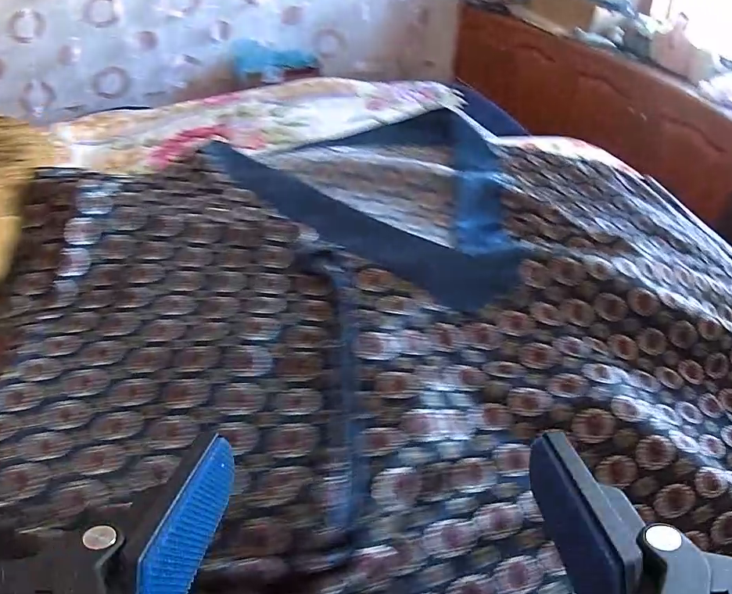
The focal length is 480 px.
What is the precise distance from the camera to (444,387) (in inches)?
7.75

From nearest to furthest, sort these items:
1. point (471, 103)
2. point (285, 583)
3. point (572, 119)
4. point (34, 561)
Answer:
point (34, 561)
point (285, 583)
point (471, 103)
point (572, 119)

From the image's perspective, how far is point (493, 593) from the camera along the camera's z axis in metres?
0.129

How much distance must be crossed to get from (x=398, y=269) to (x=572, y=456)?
6.41 inches

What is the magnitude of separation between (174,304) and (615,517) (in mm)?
200

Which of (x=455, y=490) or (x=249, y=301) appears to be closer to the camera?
(x=455, y=490)

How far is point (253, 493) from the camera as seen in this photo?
0.501 feet

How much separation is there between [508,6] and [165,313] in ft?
6.429

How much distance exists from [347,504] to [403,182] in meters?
0.229

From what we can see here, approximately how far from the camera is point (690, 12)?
117.1 centimetres

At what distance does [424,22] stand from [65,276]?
6.731 ft

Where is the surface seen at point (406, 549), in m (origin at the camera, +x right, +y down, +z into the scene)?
(0.013, 0.082, 0.142)

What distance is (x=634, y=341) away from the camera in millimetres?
212

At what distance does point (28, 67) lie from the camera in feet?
4.484

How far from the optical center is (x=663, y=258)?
0.844ft

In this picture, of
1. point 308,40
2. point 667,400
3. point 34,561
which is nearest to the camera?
point 34,561

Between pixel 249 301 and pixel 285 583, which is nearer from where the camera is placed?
pixel 285 583

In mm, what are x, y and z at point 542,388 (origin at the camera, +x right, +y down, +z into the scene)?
(76, 39, 196)

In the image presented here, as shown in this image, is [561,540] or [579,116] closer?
[561,540]

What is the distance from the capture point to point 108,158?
0.924m

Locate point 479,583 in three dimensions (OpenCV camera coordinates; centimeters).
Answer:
(3.6, 9.2, 13.2)

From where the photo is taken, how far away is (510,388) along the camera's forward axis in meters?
0.197

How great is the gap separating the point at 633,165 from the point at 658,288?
1.327 meters
